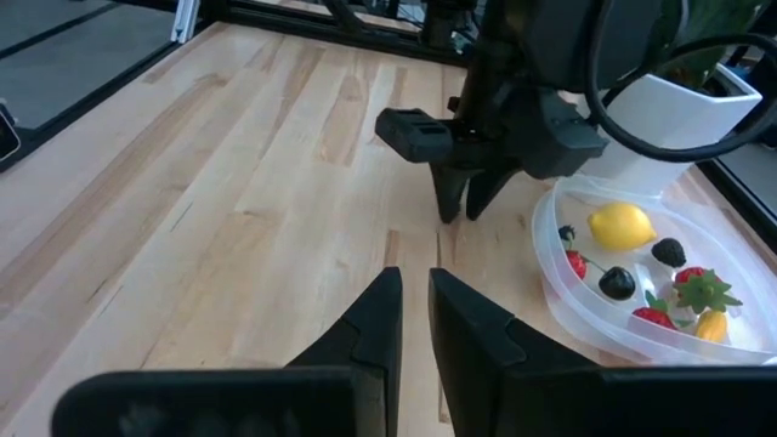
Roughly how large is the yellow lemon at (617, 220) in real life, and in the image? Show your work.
Physical size ≈ 4.4 cm
Edge pixels: (611, 204), (630, 249)
Size in the image = √((630 - 611)² + (249 - 204)²) = 49 px
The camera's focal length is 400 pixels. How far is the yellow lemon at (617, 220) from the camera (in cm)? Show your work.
Depth = focal length × physical size / size in the image = 400 × 4.4 / 49 = 35.9 cm
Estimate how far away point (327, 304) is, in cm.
28.0
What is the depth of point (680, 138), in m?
0.352
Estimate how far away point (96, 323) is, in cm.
24.2
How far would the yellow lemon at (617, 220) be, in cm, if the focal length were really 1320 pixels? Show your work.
Depth = focal length × physical size / size in the image = 1320 × 4.4 / 49 = 118.5 cm
